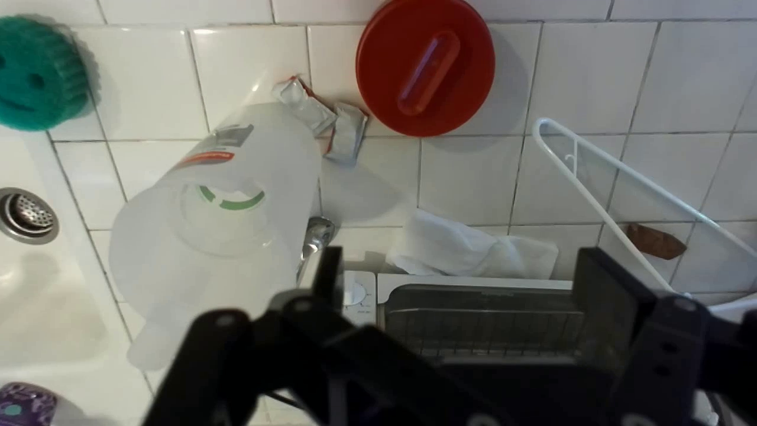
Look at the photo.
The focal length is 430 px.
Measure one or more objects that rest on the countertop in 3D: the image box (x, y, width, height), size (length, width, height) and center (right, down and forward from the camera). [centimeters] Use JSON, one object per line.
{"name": "white paper towel", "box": [386, 209, 172, 70], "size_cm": [19.6, 7.2, 2.0], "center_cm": [11.5, 5.0, 52.5]}

